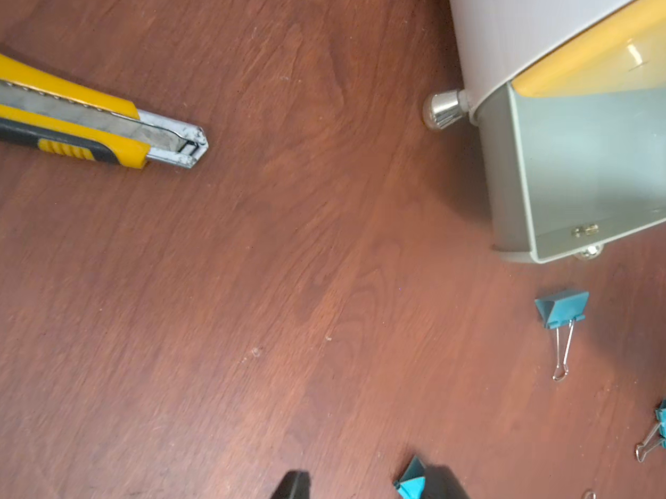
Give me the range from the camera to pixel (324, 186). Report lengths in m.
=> 0.231 meters
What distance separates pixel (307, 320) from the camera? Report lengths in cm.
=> 22.3 centimeters
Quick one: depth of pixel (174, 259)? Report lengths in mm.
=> 197 millimeters
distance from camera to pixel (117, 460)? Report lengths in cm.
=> 18.4 centimeters
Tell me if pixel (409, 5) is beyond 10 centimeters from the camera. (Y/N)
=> Y
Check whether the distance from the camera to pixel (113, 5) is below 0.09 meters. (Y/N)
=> N
